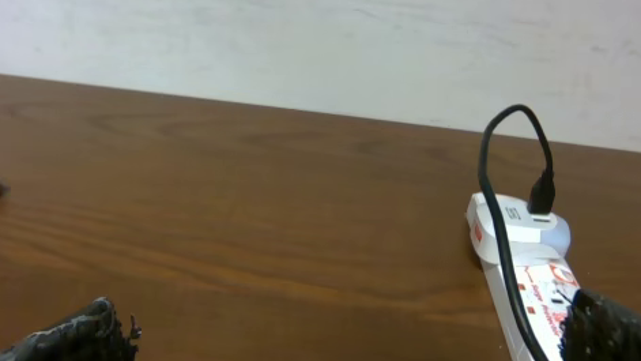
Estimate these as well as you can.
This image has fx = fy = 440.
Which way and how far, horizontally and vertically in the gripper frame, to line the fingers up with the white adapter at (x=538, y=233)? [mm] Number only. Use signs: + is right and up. (+154, -105)
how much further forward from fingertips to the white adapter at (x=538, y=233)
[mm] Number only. 215
